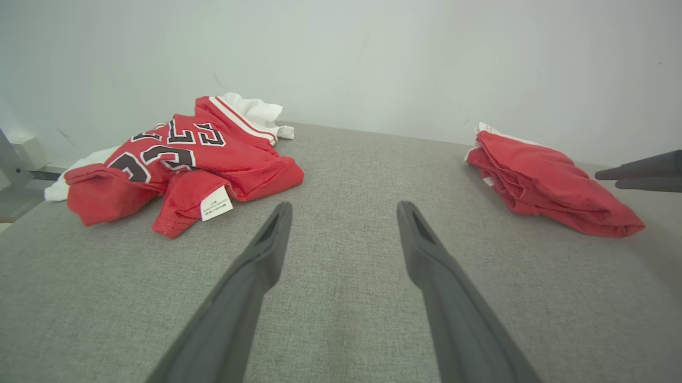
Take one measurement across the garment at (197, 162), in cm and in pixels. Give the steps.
Physical span ≈ 23.2 cm
Edge pixels: (78, 214), (278, 128)
Apparent span = √((278 - 78)² + (214 - 128)²) = 218 px
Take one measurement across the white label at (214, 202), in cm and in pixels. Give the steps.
Physical span ≈ 2.6 cm
Edge pixels: (200, 209), (228, 197)
Apparent span = √((228 - 200)² + (209 - 197)²) = 30 px
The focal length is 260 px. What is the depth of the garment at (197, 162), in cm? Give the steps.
Depth = focal length × physical span / apparent span = 260 × 23.2 / 218 = 27.7 cm
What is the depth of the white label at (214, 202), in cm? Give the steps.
Depth = focal length × physical span / apparent span = 260 × 2.6 / 30 = 22.5 cm
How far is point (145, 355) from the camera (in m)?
0.159
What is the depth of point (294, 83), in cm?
57.3
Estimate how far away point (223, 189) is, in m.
0.233
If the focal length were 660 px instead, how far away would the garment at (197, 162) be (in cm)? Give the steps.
Depth = focal length × physical span / apparent span = 660 × 23.2 / 218 = 70.2 cm
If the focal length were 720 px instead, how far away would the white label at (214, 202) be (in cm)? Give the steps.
Depth = focal length × physical span / apparent span = 720 × 2.6 / 30 = 62.4 cm
